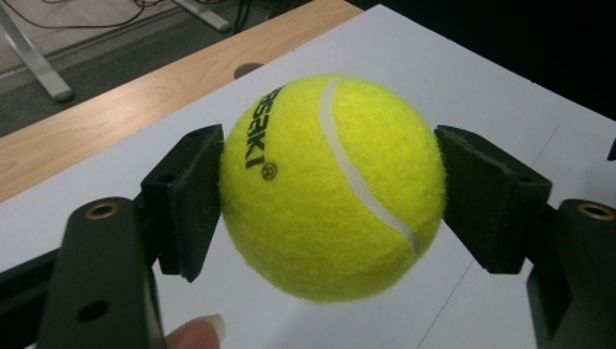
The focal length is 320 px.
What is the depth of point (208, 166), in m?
0.087
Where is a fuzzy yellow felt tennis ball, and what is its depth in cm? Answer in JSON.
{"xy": [330, 186], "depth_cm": 6.3}
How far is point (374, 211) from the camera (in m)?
0.064
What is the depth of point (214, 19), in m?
1.716
